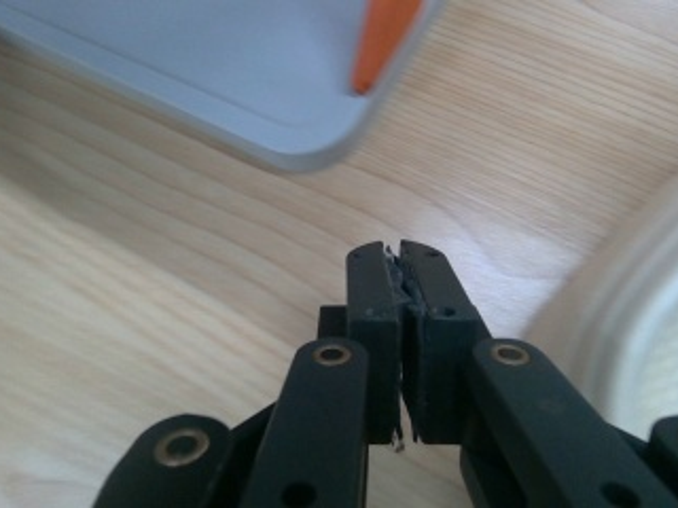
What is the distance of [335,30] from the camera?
16.5cm

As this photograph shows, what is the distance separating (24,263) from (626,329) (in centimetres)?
18.7

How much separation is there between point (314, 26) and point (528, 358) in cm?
14.4

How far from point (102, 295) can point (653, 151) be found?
0.19 metres

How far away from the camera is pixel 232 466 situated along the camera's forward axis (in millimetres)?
56

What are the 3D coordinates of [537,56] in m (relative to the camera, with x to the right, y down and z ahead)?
(0.070, -0.070, 0.160)

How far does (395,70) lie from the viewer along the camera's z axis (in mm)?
158

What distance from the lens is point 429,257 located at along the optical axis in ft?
0.32

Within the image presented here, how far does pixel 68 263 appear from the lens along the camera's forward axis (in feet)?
0.53

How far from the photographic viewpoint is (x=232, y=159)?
6.51 inches

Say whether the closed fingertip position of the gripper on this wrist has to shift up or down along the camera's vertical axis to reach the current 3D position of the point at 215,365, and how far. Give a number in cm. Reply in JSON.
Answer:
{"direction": "down", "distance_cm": 2.8}

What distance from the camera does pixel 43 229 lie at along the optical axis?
16.8cm

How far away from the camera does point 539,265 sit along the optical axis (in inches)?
5.42

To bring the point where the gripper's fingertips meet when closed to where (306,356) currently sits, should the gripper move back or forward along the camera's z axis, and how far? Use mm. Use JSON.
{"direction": "back", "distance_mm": 40}

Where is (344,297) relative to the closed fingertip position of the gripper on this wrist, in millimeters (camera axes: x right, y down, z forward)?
(-11, 7, 32)

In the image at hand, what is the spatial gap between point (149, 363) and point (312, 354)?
0.09 m

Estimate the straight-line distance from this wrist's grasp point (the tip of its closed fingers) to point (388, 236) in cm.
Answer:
3.8

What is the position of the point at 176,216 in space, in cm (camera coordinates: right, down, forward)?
(-5.6, -1.3, 16.1)

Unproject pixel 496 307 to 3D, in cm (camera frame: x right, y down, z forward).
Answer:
(4.7, 1.6, 13.6)

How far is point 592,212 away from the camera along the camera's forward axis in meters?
0.14

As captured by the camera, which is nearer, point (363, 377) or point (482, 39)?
point (363, 377)

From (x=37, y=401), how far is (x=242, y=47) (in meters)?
0.14

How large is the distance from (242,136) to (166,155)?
0.114 ft

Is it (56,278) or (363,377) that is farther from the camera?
(56,278)
